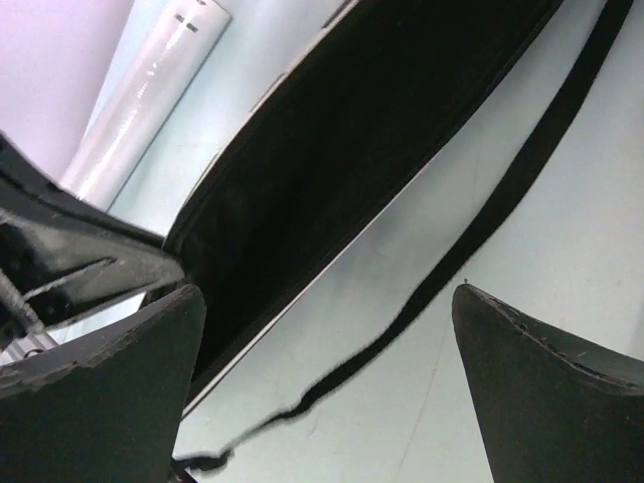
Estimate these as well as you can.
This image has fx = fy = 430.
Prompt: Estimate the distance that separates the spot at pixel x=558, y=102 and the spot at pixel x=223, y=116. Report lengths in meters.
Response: Approximately 0.344 m

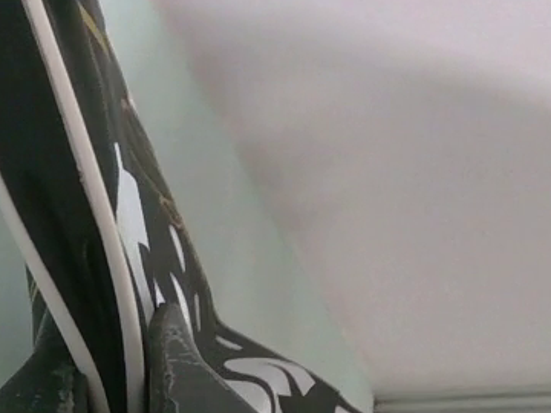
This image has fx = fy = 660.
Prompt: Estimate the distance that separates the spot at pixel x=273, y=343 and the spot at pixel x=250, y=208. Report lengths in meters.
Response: Approximately 0.152 m

